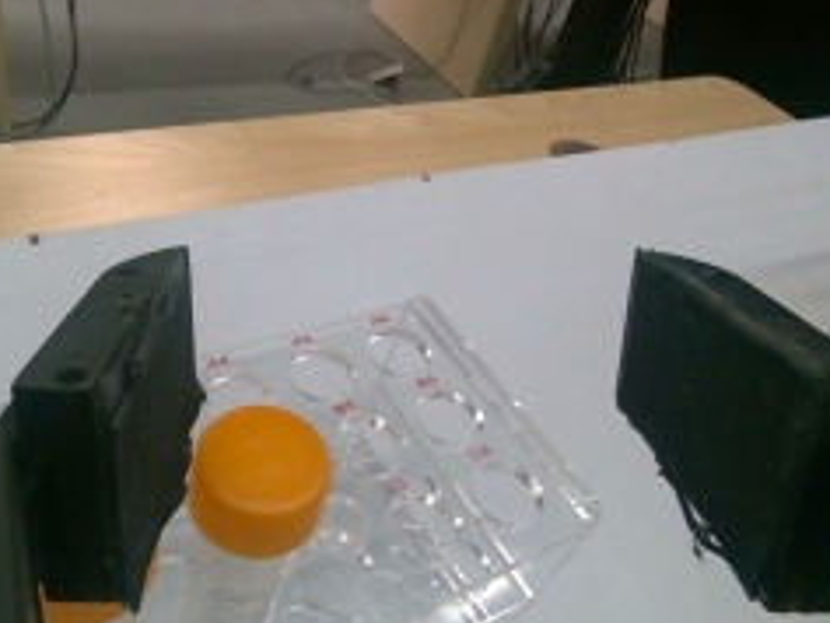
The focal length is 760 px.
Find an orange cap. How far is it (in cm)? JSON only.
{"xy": [264, 463], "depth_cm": 11.1}
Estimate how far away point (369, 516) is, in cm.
16.8
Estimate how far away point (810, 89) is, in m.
1.183
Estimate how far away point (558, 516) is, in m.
0.177
